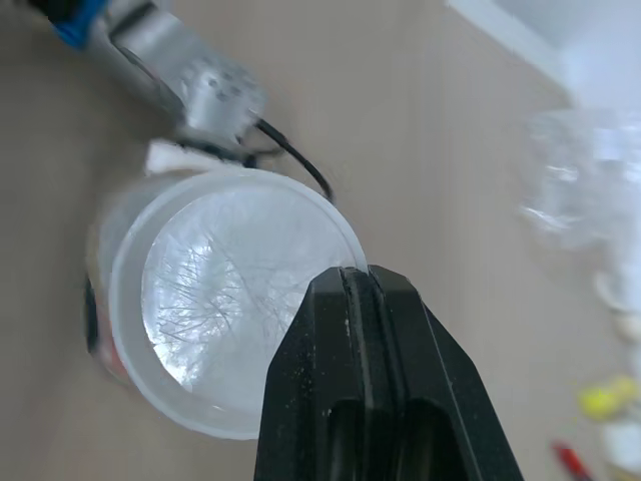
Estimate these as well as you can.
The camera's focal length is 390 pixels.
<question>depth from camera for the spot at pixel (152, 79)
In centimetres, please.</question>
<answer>23.6cm</answer>
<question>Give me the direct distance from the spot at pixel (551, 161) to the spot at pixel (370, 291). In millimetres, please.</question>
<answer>589mm</answer>
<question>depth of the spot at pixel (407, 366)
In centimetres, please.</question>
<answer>6.1cm</answer>
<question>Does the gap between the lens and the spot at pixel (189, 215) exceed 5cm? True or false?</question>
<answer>true</answer>
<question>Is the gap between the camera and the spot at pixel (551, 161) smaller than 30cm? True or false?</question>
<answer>false</answer>
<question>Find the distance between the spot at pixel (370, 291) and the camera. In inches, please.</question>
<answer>3.1in</answer>
